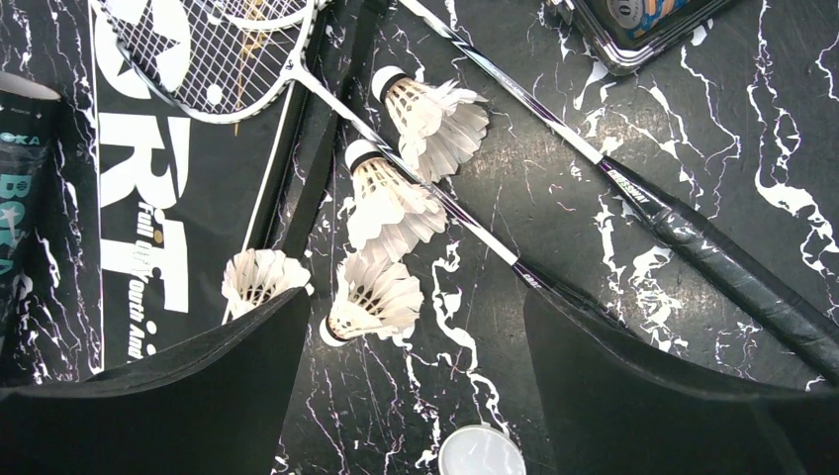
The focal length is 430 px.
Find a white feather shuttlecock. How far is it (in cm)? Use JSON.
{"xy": [263, 272], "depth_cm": 33.9}
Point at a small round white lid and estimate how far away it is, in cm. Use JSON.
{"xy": [479, 452], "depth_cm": 32.5}
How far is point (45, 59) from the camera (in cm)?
41.2
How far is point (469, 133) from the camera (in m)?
0.293
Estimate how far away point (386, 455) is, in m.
0.351
